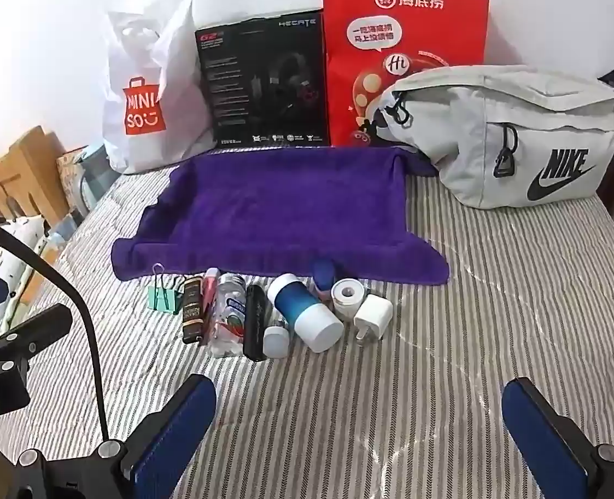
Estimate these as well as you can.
farther object (pixel (x=108, y=232) | pixel (x=517, y=88)): pixel (x=108, y=232)
depth reading for pixel (x=119, y=314): 36 centimeters
pixel (x=144, y=465) depth estimate: 6 centimeters
relative depth pixel (x=381, y=129) wrt pixel (x=543, y=289): 19 centimeters
